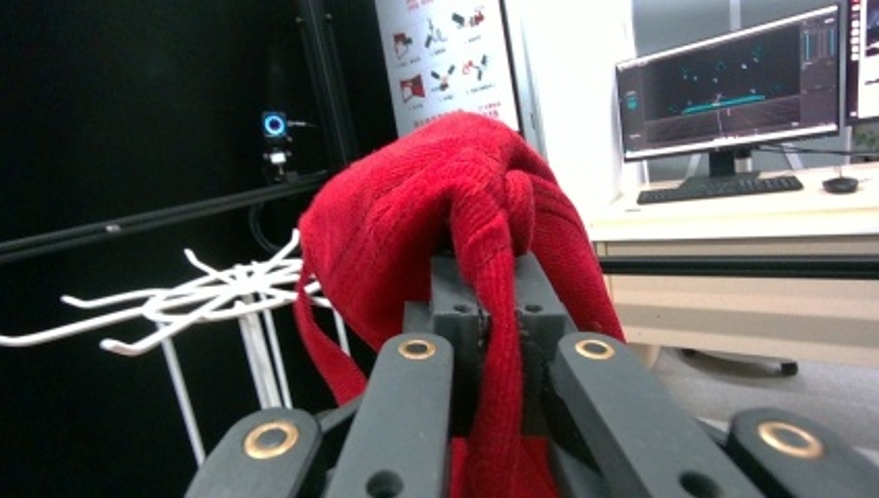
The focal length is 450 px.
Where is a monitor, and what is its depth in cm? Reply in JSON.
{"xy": [724, 88], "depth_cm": 134.0}
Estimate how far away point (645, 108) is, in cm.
148.1
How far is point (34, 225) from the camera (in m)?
0.954
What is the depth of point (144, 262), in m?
1.108
